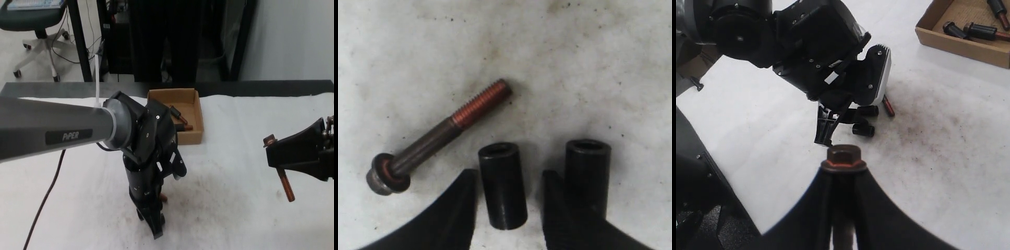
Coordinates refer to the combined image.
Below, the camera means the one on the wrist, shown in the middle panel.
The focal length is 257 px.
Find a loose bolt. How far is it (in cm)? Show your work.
Position in the image: (438, 137)
Opposite edges: (369, 186), (492, 109)
Span in pixels = sqrt((492 - 369)^2 + (186 - 109)^2) = 145 px
Real span ≈ 6.3 cm
Distance = focal length * real span / span in pixels = 257 * 6.3 / 145 = 11.2 cm
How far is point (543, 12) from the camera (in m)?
0.10
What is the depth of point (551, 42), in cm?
10.6
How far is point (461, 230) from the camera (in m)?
0.09
